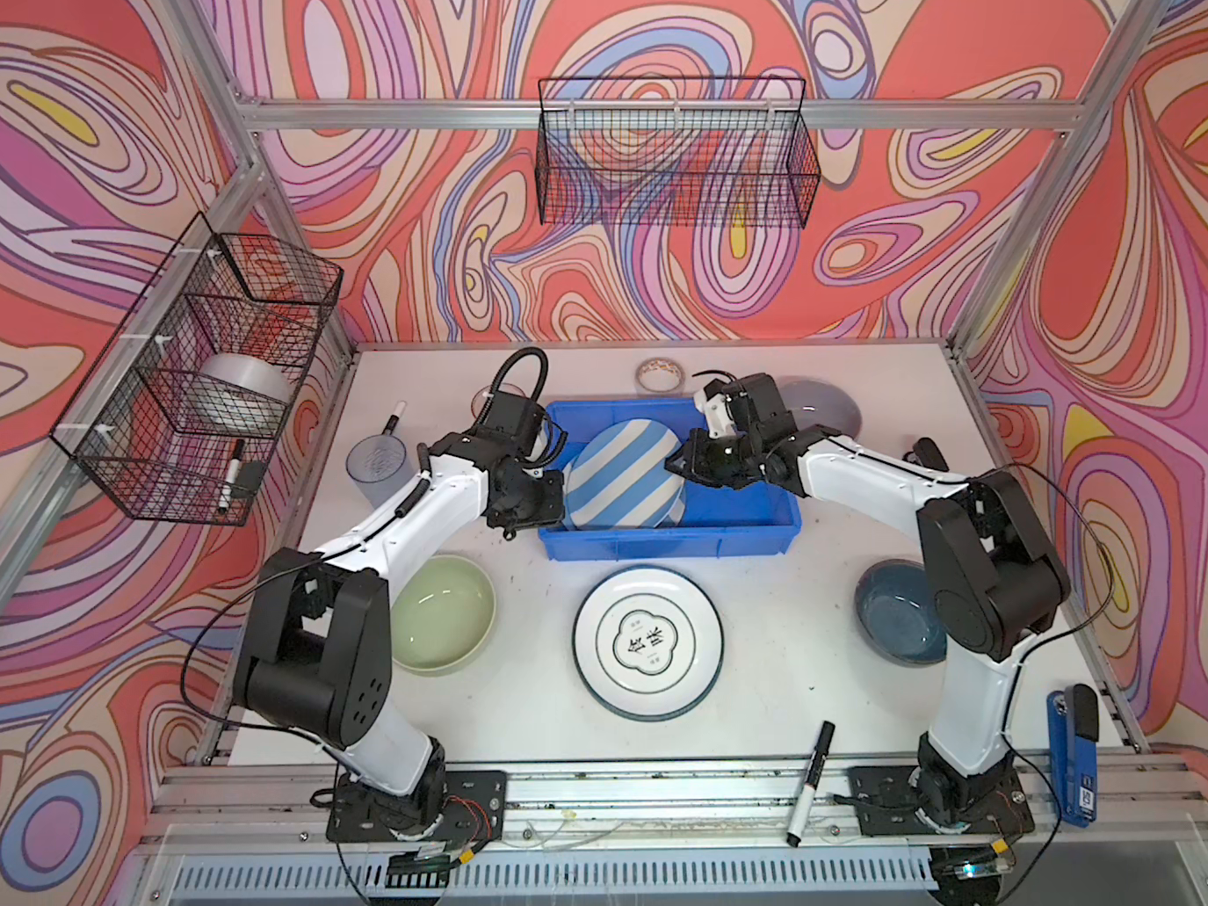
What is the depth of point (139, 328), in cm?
72.2
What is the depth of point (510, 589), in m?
0.921
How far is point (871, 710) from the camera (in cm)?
82.5
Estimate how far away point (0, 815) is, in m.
0.564
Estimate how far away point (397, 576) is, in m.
0.508
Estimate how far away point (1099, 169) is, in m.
0.938
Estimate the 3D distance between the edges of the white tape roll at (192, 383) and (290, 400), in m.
0.100
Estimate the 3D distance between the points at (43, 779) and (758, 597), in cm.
80.4
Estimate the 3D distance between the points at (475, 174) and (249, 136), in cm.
31.7
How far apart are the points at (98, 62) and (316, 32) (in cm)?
26.1
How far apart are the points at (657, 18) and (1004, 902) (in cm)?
113.2
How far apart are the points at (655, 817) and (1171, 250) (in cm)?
92.3
